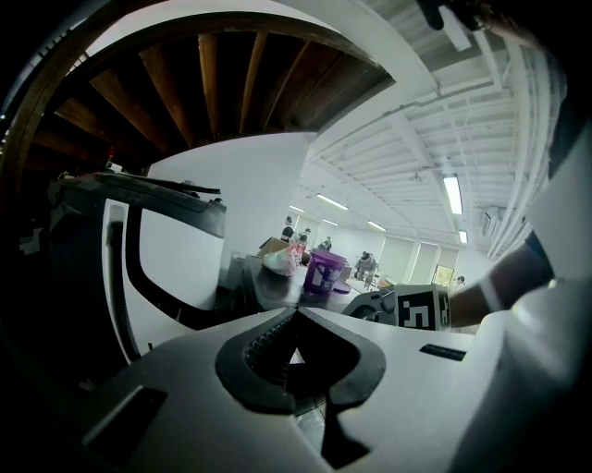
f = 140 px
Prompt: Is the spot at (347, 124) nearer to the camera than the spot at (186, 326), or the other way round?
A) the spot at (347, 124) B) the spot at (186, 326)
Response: B)

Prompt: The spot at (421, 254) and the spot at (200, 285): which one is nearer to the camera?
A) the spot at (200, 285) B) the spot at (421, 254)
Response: A)

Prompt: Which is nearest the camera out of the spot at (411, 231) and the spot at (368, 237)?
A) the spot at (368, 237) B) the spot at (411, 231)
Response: B)

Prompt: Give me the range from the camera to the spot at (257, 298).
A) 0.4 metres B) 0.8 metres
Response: A)

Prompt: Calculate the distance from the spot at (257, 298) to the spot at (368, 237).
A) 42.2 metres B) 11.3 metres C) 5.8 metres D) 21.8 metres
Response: C)

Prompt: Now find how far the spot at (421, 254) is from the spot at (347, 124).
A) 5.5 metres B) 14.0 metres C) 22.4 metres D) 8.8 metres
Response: A)

